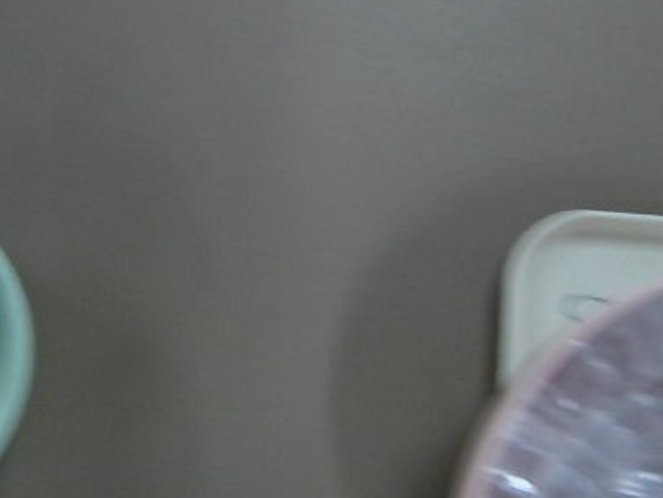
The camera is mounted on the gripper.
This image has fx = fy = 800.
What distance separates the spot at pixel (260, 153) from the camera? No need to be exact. Roughly 35 cm
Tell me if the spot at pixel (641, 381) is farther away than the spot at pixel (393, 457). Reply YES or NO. NO
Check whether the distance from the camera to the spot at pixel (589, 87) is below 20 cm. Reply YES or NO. NO
